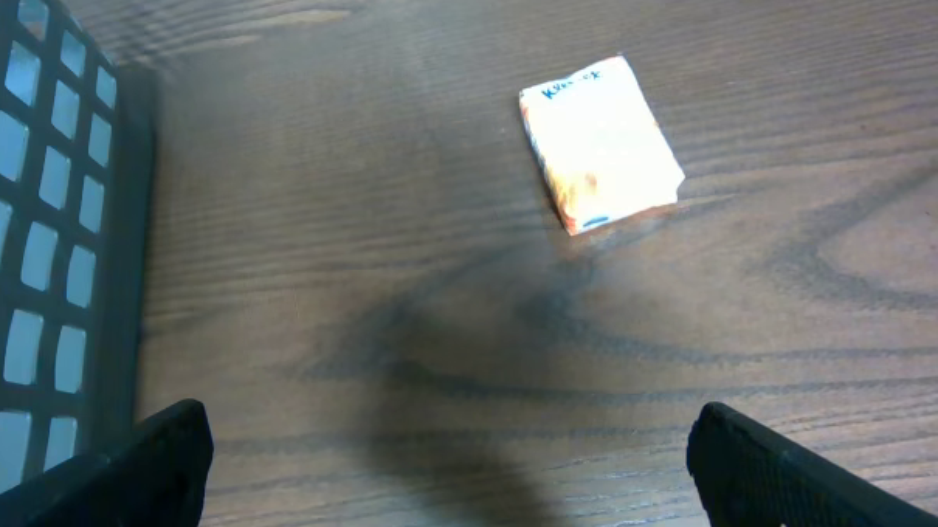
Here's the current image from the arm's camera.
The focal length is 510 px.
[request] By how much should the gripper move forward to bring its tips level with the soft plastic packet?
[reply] 14.6 cm
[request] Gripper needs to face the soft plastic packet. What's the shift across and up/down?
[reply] 7.7 cm right; 0.4 cm up
